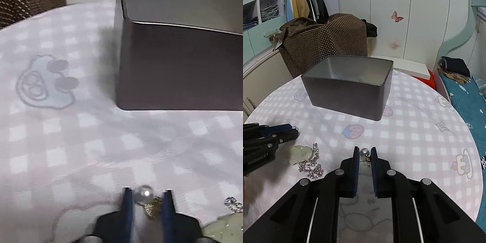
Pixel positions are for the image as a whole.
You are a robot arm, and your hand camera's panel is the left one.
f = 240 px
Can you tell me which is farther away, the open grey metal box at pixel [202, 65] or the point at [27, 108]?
the point at [27, 108]

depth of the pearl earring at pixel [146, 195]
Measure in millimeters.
~126 millimeters

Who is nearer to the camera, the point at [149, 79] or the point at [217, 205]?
the point at [217, 205]

